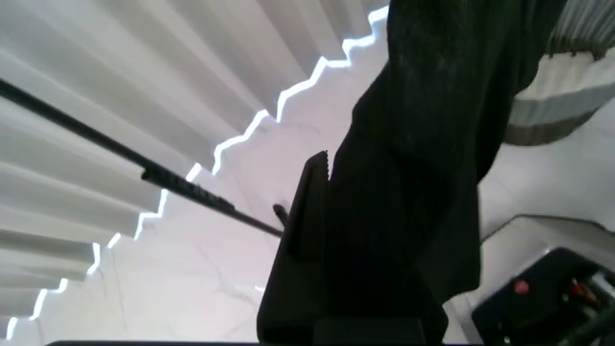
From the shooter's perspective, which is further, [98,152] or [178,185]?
[98,152]

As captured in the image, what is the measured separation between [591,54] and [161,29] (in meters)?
1.146

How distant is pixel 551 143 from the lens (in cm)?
100.1

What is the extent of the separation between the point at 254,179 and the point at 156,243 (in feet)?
1.894

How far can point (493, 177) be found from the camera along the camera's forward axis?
1.036 m

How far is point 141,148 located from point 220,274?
0.615m

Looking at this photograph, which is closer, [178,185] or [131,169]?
[178,185]

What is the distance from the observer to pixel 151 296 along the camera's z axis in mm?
1381

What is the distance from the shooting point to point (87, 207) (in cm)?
133.1

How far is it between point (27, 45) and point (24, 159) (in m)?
0.412

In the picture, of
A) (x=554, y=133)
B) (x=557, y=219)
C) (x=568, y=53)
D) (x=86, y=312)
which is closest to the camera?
(x=568, y=53)

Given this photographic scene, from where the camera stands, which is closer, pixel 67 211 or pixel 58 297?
pixel 67 211

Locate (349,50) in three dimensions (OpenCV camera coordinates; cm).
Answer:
(20.1, -57.3, 143.6)

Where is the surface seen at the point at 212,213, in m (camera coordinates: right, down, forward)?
(-0.423, 0.179, 1.416)

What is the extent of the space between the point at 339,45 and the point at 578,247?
3.573 feet

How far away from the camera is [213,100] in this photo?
4.305ft

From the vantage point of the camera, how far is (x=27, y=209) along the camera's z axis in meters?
1.179

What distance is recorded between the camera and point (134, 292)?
1425 millimetres

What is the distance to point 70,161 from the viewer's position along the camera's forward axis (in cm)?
116.1

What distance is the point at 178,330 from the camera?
1272mm

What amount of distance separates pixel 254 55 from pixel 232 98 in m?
0.213

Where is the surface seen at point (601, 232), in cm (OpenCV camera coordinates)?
(67.4, 13.2, 70.5)

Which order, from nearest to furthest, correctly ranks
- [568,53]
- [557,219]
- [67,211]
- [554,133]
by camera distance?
[568,53] < [557,219] < [554,133] < [67,211]
